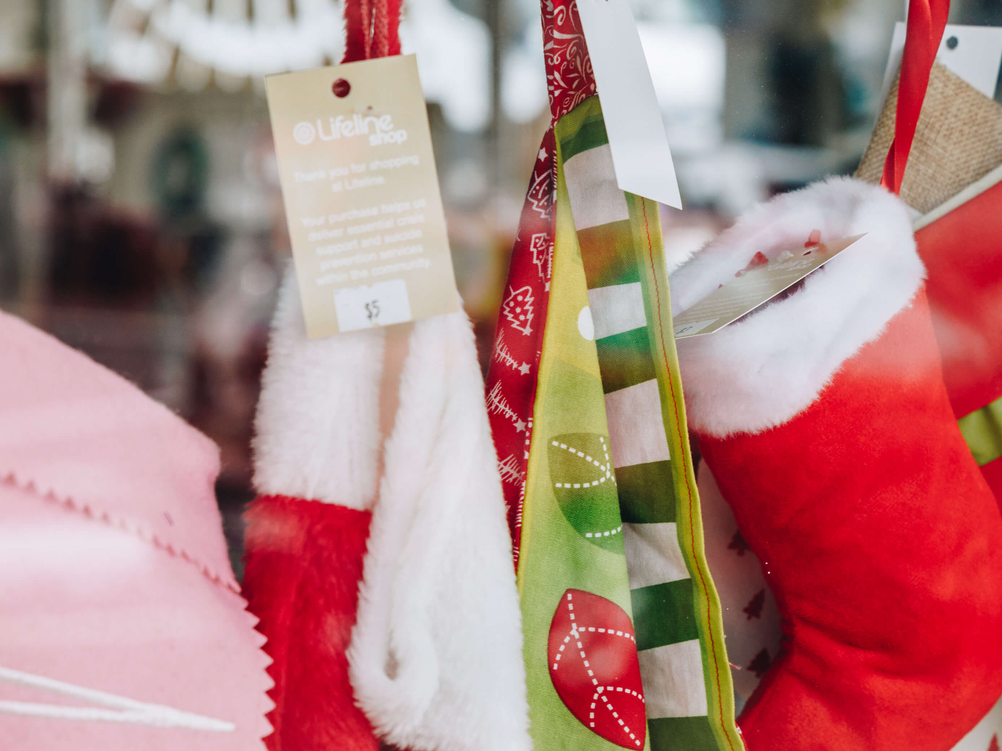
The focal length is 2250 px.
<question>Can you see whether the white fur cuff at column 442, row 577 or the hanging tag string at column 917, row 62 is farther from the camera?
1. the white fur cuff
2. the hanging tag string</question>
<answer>2</answer>
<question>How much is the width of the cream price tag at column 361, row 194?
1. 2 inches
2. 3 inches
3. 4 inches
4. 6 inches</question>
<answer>1</answer>
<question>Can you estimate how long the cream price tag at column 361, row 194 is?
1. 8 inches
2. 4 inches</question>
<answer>2</answer>
